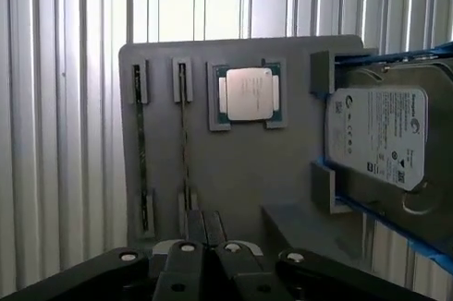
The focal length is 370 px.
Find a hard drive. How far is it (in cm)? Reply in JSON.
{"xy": [397, 138], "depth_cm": 21.3}
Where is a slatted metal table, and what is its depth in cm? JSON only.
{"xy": [28, 151], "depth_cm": 31.9}
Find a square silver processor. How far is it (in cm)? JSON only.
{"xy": [246, 92], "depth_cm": 29.5}
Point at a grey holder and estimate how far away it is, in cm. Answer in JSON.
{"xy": [249, 179], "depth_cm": 31.5}
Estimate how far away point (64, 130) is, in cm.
31.7
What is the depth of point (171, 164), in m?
0.313
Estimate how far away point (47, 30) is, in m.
0.310
